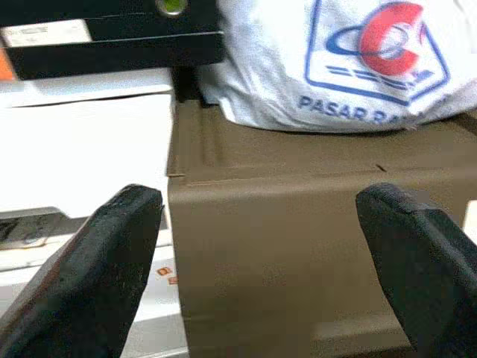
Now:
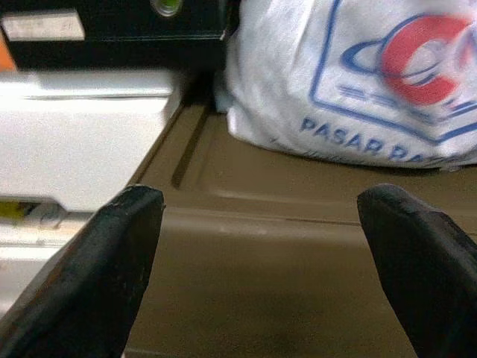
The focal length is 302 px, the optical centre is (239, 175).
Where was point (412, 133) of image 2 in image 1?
[389, 99]
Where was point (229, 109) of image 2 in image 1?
[222, 98]
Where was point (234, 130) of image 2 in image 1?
[232, 116]
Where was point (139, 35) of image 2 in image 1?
[145, 34]
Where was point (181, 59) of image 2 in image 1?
[183, 54]
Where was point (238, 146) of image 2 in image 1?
[239, 131]
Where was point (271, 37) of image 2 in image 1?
[264, 29]
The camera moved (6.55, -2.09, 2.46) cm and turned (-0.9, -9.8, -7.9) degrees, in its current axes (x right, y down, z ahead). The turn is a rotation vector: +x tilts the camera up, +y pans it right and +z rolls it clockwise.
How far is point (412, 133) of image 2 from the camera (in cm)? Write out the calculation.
Same point in image 1: (389, 99)
Lens distortion: small
Corrected for the turn = (389, 99) rotated by (0.9, 9.8, 7.9) degrees = (472, 113)
Shift in x = 472 − 412 = 60 px
Pixels from centre = 472 − 239 = 233 px
Depth = (focal length × move right − pixels from centre × move ahead) ÷ shift = (302 × 6.55 − 233 × 2.46) ÷ 60 = (1978.1 − 573.18) ÷ 60 = 1404.92 ÷ 60 = 23.4 cm
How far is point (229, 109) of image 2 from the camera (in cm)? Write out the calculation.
Same point in image 1: (222, 98)
Lens distortion: small
Corrected for the turn = (222, 98) rotated by (0.9, 9.8, 7.9) degrees = (285, 94)
Shift in x = 285 − 229 = 56 px
Pixels from centre = 285 − 239 = 46 px
Depth = (focal length × move right − pixels from centre × move ahead) ÷ shift = (302 × 6.55 − 46 × 2.46) ÷ 56 = (1978.1 − 113.16) ÷ 56 = 1864.94 ÷ 56 = 33.3 cm
